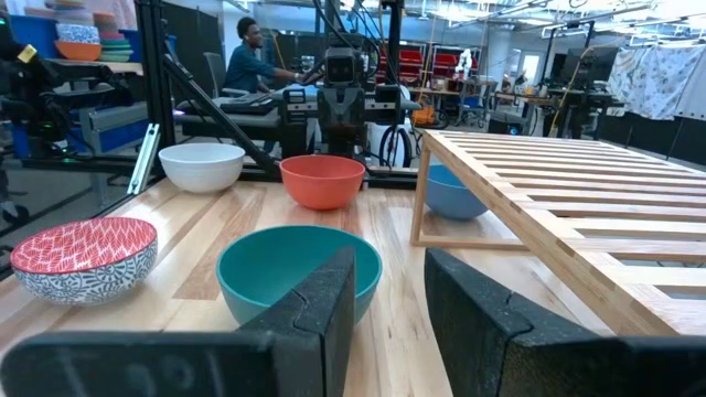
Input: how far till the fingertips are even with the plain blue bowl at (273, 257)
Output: The approach depth from the fingertips to the plain blue bowl at (273, 257) is about 23.6 cm.
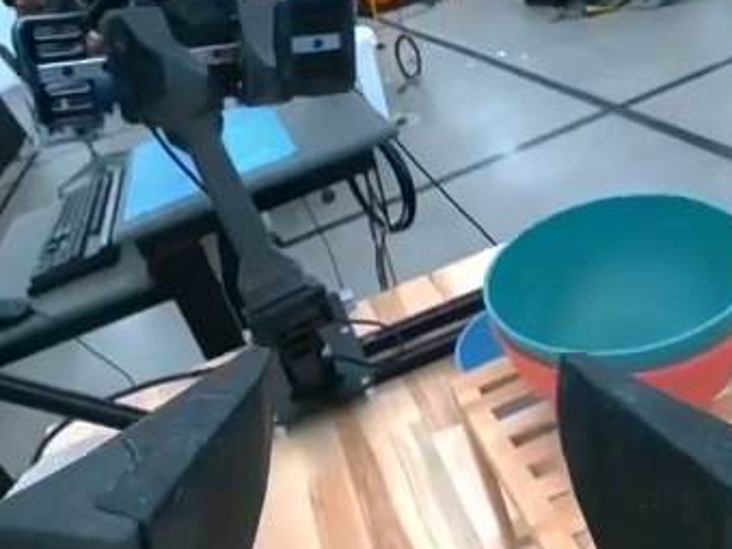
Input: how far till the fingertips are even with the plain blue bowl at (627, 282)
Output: The approach depth from the fingertips to the plain blue bowl at (627, 282) is about 32.8 cm.
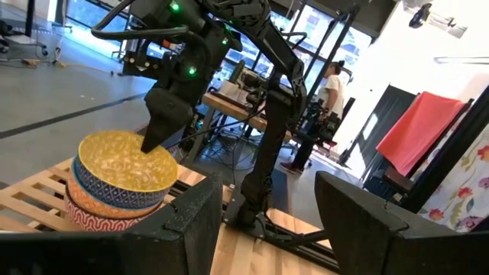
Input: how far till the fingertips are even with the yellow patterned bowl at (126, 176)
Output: The approach depth from the fingertips to the yellow patterned bowl at (126, 176) is about 20.8 cm.
